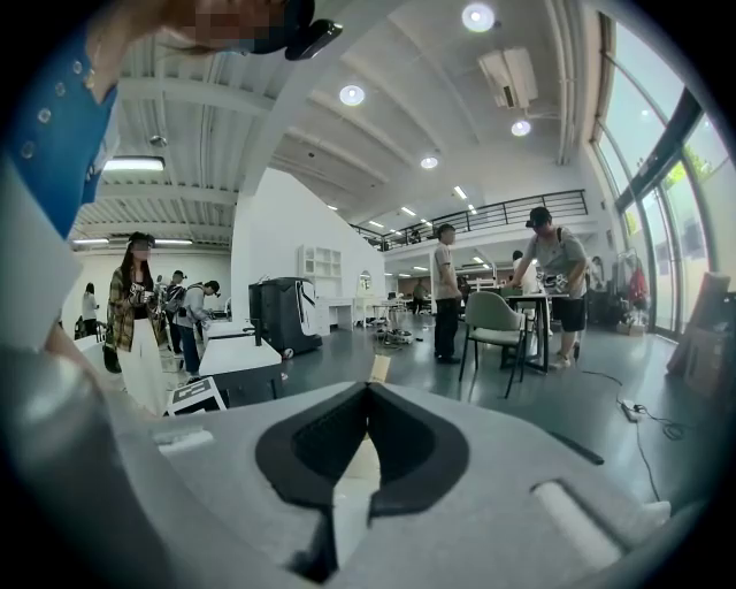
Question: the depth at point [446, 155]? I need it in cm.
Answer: 516.6 cm

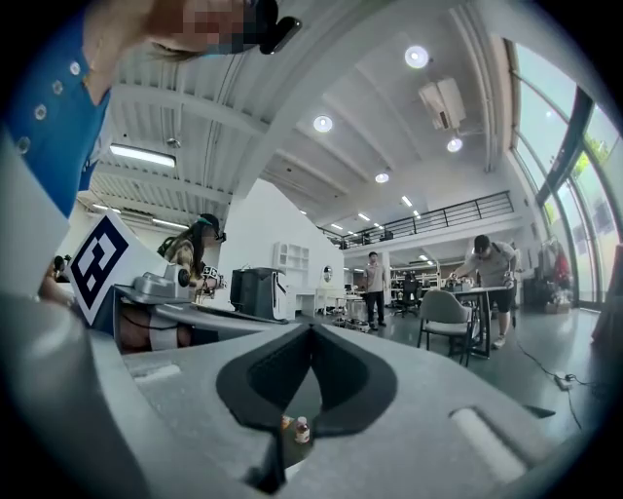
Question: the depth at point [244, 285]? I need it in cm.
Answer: 218.3 cm

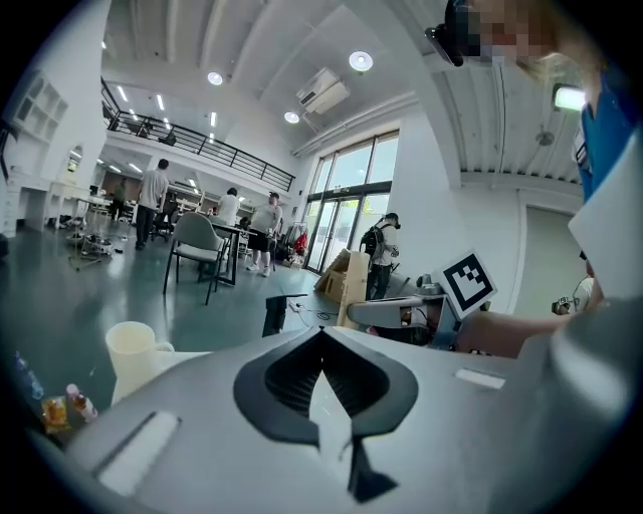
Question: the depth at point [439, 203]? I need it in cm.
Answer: 210.1 cm

